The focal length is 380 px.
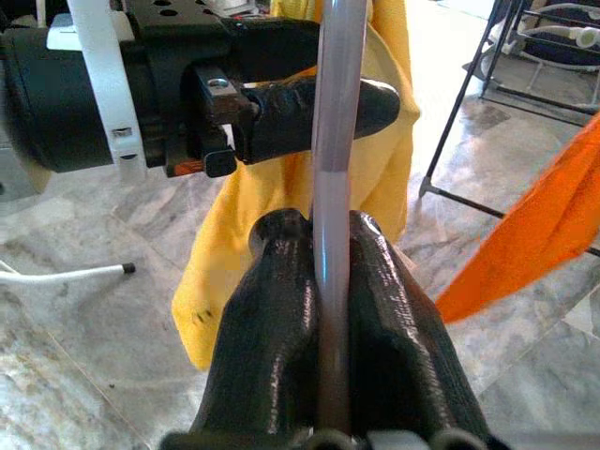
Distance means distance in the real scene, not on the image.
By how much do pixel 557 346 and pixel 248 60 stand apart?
1012 mm

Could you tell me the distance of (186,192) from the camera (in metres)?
1.155

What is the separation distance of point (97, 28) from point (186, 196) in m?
1.072

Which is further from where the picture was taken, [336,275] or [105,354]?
[105,354]

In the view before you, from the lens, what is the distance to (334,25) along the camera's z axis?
66mm

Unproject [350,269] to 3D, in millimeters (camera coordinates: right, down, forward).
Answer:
(9, 9, 70)

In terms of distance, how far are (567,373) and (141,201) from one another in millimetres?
1179

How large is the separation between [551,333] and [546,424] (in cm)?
21.6

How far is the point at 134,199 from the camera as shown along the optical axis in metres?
1.134

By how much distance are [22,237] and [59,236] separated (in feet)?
0.322

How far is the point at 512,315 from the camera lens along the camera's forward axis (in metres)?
0.917

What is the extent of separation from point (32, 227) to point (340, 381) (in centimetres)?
125.2

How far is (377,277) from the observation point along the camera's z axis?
0.065m

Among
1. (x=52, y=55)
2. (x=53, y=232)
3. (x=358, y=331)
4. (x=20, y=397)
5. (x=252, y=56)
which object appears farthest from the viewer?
(x=53, y=232)

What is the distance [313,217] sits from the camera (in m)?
0.075

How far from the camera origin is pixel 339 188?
0.073 metres

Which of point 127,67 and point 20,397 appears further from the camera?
point 20,397

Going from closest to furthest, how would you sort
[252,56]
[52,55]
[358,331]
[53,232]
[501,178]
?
[358,331], [52,55], [252,56], [53,232], [501,178]

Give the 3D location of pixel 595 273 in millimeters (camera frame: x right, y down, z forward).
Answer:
(784, 138, 993)

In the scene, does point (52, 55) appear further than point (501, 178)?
No

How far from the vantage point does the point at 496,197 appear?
116.6cm

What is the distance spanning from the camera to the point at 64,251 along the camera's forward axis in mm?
1005

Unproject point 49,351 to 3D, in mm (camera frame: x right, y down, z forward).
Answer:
(-560, 290, 836)
